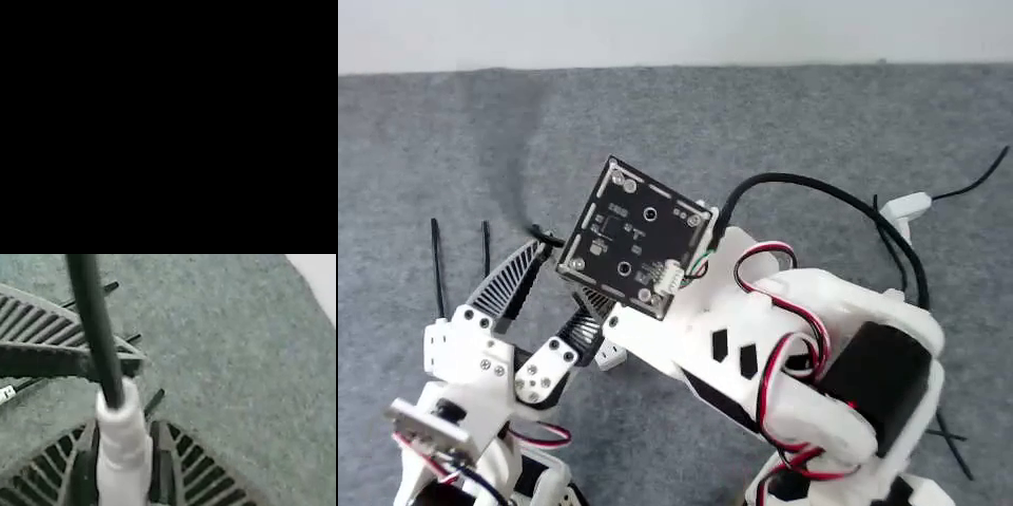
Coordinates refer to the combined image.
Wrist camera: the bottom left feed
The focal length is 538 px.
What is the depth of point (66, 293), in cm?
48.9
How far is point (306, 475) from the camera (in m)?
0.474
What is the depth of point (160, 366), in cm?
48.3
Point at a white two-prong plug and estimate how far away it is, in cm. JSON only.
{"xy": [118, 495], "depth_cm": 12.8}
